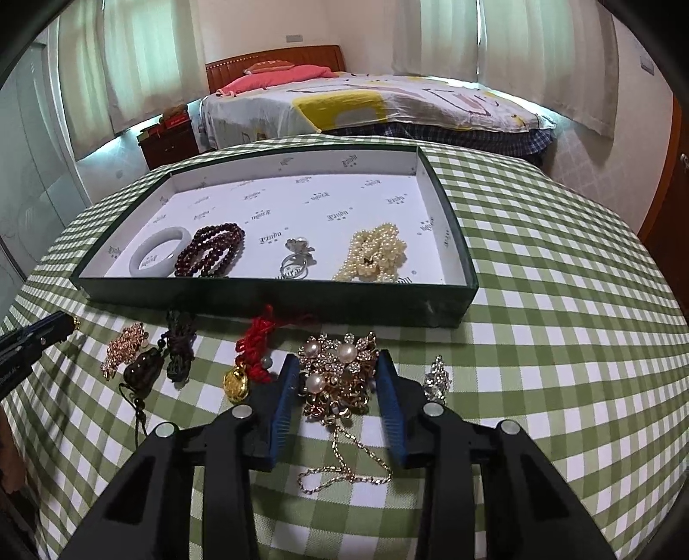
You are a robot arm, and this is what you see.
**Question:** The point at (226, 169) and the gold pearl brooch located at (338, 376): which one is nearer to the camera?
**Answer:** gold pearl brooch located at (338, 376)

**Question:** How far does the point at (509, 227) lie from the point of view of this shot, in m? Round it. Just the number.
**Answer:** 0.20

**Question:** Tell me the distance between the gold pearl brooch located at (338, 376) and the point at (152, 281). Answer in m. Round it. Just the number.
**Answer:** 0.12

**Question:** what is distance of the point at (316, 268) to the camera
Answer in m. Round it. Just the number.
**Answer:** 0.18

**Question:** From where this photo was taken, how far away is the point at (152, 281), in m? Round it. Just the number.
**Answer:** 0.14

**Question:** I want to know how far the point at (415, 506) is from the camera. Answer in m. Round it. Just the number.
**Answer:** 0.08

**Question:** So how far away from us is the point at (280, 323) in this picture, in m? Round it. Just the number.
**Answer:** 0.14

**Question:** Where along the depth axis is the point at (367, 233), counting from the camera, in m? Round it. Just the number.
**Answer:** 0.19

